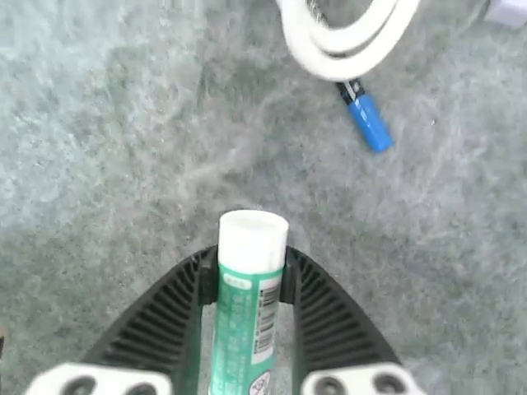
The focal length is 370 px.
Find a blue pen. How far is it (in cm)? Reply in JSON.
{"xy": [359, 102], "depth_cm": 16.2}
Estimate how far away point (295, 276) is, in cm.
11.7
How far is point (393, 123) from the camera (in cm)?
17.1
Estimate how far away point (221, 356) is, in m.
0.121
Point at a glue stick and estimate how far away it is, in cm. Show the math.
Position in the image: (253, 236)
Endpoints: (218, 301), (278, 305)
Span in the image = sqrt((278 - 218)^2 + (305 - 301)^2) = 60 px
Physical span ≈ 1.9 cm
Distance from the camera = focal length * physical span / span in the image = 370 * 1.9 / 60 = 11.7 cm
